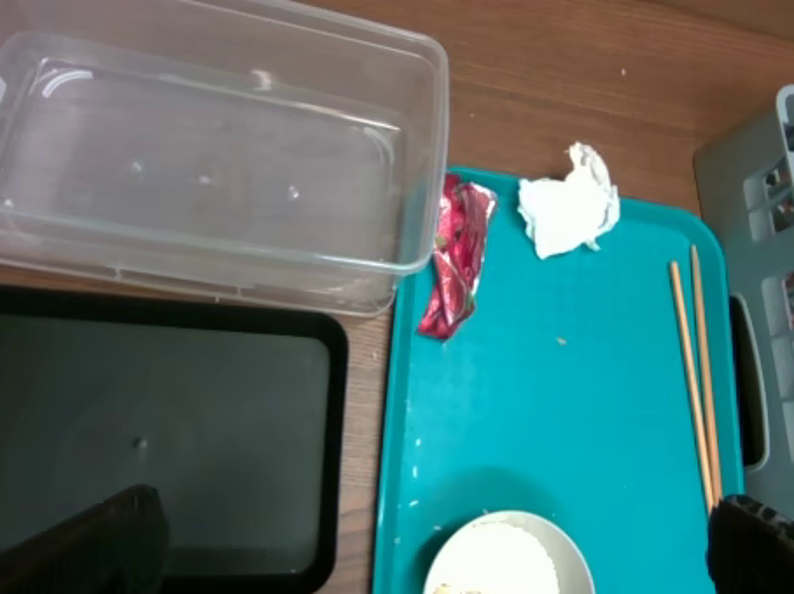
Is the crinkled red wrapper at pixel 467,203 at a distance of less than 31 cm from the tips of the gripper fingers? No.
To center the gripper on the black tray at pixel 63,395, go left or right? Left.
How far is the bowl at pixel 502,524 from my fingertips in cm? 33.9 cm.
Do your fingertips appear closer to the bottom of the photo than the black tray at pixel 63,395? Yes.
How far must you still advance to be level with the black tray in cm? 24.5 cm.
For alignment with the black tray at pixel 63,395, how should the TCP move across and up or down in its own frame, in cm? 25.3 cm left, 14.3 cm down.
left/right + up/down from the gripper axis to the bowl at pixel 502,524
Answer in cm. 4.5 cm right, 24.4 cm down.
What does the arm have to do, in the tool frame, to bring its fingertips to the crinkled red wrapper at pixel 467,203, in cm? 2.2 cm right, 5.0 cm down, 38.8 cm forward.
